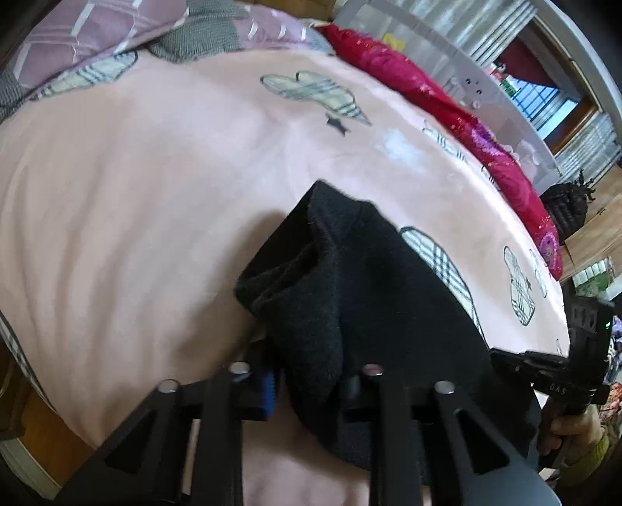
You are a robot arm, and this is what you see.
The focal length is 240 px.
- the spot at 339,124 depth (from camera): 32.3 cm
- the red quilt at 446,116 range from camera: 68.3 cm
- farther one between the spot at 400,101 and the pink bedspread at 136,187: The spot at 400,101
- farther target (the spot at 166,386, the spot at 303,345): The spot at 303,345
- distance from camera to the spot at 188,87: 22.2 cm
